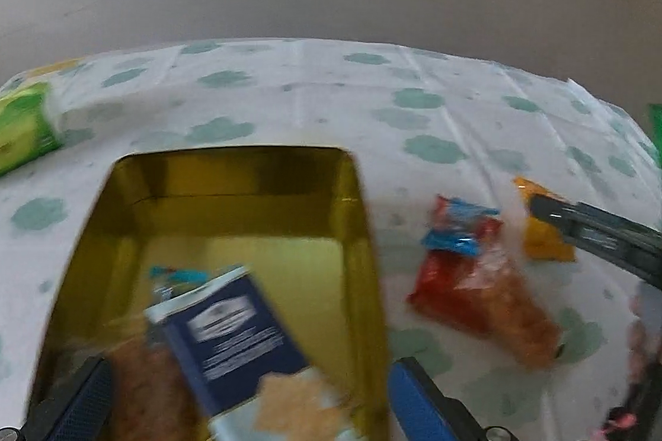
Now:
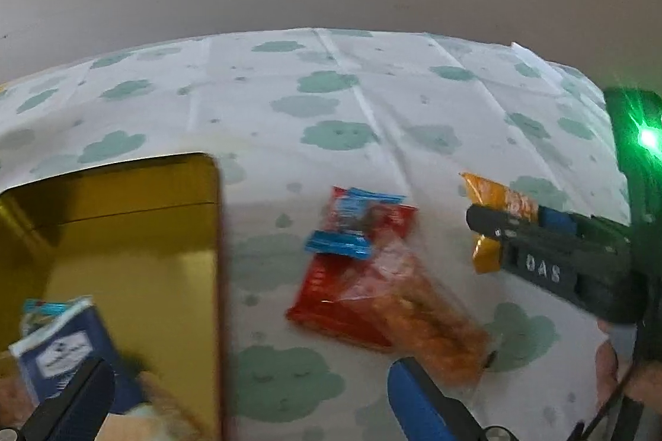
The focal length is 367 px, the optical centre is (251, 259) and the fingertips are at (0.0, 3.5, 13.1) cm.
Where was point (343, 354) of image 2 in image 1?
[449, 336]
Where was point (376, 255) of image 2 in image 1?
[481, 255]
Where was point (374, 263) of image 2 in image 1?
[480, 261]
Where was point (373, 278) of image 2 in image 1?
[480, 273]
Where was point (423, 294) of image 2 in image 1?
[518, 290]
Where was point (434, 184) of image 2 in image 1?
[513, 202]
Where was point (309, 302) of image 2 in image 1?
[427, 289]
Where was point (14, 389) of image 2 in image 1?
[146, 353]
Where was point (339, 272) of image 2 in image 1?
[452, 266]
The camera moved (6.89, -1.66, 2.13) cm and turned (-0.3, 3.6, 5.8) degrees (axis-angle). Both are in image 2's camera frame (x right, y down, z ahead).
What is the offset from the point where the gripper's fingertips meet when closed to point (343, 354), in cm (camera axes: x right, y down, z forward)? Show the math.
Same point in image 1: (449, 336)
Lens distortion: too large to triangulate
Depth by eye ≈ 19.3 cm
Right of the camera ≈ 5.1 cm
Down from the camera ≈ 5.2 cm
Offset = (right, down, depth) - fingertips = (5.1, 5.2, 19.3) - (0.0, 3.5, 13.1) = (5.1, 1.7, 6.2) cm
Between the fingers? no
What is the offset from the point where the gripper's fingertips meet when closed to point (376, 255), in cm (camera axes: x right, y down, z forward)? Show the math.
Same point in image 1: (481, 255)
Lens distortion: too large to triangulate
Depth by eye ≈ 19.7 cm
Right of the camera ≈ 7.0 cm
Down from the camera ≈ -0.2 cm
Offset = (right, down, depth) - fingertips = (7.0, -0.2, 19.7) - (0.0, 3.5, 13.1) = (7.0, -3.7, 6.6) cm
Between the fingers? no
